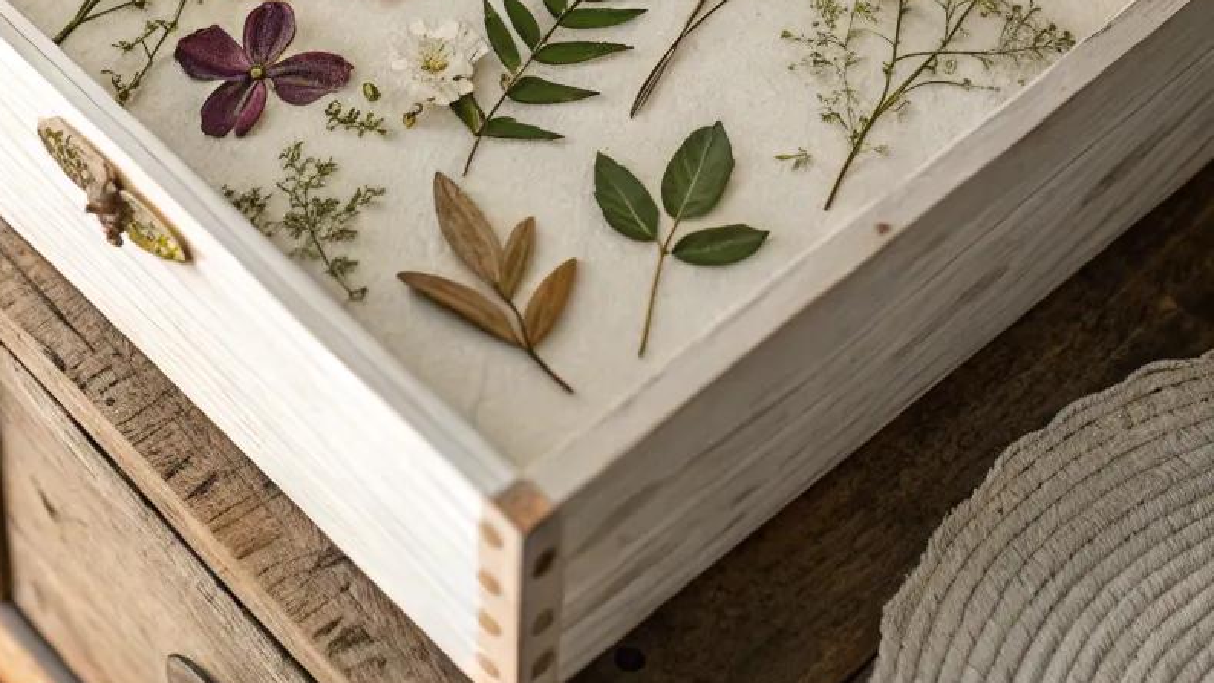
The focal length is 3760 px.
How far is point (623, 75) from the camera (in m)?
0.890
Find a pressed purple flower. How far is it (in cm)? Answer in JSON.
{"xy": [256, 69], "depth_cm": 88.9}
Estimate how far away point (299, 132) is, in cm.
87.9
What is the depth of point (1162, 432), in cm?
88.9
